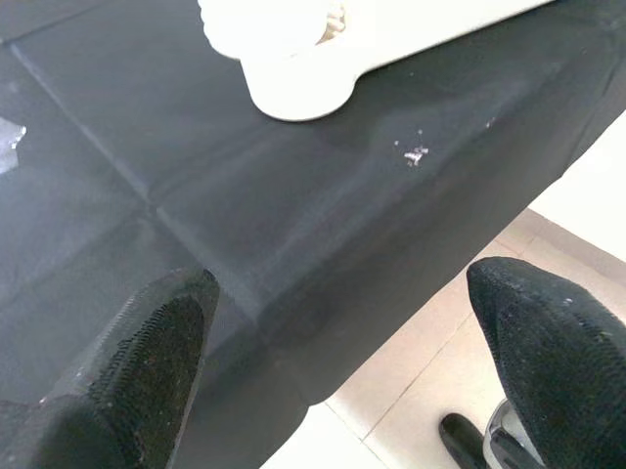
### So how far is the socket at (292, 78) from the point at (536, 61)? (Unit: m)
0.163

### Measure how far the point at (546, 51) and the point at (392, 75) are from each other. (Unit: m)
0.103

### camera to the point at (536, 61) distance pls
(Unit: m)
0.254

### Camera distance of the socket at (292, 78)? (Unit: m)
0.208

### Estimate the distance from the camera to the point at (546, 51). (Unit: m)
0.259

